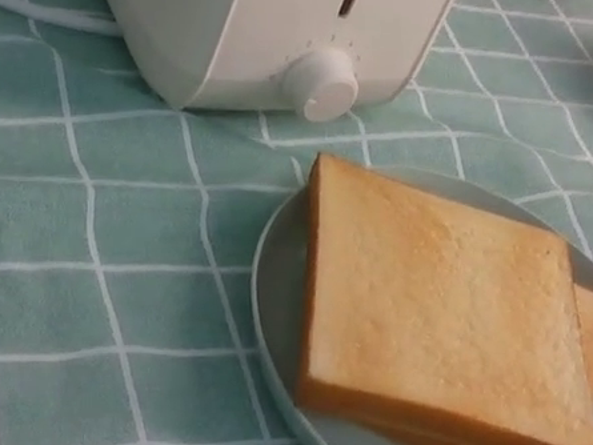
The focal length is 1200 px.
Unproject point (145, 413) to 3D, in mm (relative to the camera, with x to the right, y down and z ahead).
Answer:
(-51, 65, 409)

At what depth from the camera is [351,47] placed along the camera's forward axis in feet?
1.65

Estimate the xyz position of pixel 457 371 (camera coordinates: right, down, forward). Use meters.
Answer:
(0.056, 0.052, 0.423)

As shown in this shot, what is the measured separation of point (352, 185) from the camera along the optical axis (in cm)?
47.1

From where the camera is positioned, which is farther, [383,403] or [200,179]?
[200,179]

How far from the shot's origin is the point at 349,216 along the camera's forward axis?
457 mm

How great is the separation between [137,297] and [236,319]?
39 mm

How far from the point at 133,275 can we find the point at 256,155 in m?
0.09

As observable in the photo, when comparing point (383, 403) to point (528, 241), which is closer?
point (383, 403)

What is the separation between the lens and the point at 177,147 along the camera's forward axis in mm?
496

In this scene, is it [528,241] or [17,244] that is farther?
[528,241]

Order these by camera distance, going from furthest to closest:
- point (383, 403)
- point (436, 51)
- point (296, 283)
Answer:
point (436, 51)
point (296, 283)
point (383, 403)

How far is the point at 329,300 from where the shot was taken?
16.58 inches

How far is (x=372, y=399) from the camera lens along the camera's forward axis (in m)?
0.40

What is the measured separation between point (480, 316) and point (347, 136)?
0.14 metres

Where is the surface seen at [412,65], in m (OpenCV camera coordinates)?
(0.052, -0.070, 0.533)

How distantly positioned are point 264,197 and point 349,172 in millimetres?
41

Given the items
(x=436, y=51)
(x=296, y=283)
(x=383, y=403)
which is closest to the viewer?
(x=383, y=403)

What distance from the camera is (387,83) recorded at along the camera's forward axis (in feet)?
1.76

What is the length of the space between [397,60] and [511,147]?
0.361ft

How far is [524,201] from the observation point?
1.892 ft

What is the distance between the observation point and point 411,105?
23.54 inches

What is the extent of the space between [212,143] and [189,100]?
22 mm
